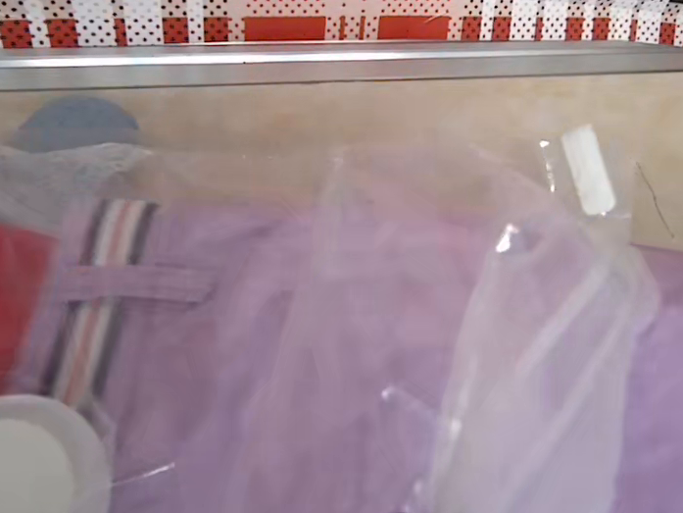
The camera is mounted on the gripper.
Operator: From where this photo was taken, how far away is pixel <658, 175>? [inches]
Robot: 20.0 inches from the camera.
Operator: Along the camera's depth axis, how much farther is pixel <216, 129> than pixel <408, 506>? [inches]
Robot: About 10.1 inches further away.
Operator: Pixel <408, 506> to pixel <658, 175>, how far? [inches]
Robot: Roughly 16.1 inches in a straight line.
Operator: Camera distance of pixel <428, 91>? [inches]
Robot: It's about 20.3 inches away.
